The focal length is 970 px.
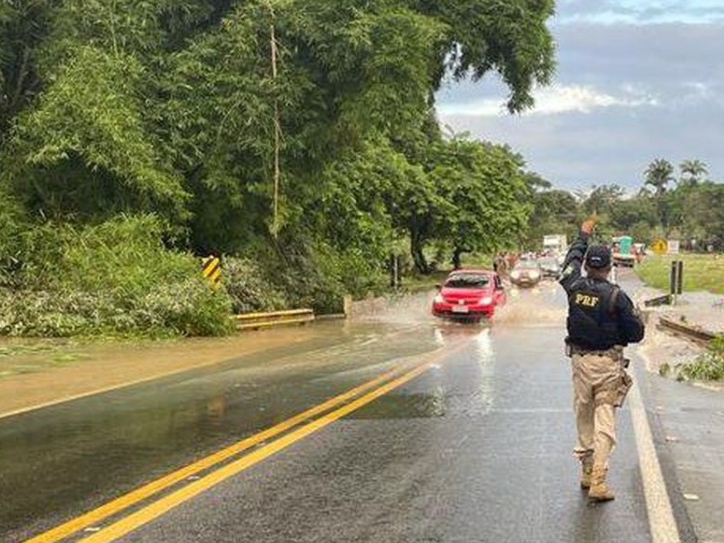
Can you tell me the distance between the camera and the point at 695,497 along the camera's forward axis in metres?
6.99

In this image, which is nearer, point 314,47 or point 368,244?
point 314,47

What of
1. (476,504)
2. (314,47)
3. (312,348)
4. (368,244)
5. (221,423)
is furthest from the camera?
(368,244)

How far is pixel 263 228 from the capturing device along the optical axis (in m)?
30.1

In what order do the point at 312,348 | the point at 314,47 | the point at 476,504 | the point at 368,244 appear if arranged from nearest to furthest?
the point at 476,504 → the point at 312,348 → the point at 314,47 → the point at 368,244

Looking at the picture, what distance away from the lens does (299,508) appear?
6438 millimetres

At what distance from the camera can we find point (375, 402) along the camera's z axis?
446 inches

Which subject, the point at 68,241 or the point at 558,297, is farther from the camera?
the point at 558,297

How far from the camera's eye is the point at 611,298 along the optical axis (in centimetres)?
702

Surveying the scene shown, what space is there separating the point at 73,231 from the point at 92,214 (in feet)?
4.40

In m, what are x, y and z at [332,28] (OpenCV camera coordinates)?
(-0.75, -6.14, 24.43)

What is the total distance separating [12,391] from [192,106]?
44.6 feet

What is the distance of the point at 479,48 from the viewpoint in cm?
2723

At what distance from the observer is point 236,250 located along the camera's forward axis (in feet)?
94.6

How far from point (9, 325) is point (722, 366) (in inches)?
559

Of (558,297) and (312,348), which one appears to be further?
(558,297)

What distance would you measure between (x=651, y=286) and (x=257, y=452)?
5140 cm

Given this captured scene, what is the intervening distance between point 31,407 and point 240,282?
1545 centimetres

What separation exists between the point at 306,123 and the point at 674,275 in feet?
58.6

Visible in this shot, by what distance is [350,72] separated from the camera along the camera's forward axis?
24.9 metres

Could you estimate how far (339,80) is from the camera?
82.8 feet

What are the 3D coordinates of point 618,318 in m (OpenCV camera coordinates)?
(1.85, 0.34, 7.06)

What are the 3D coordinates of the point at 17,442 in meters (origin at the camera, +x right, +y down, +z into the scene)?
(-3.20, 1.59, 8.96)
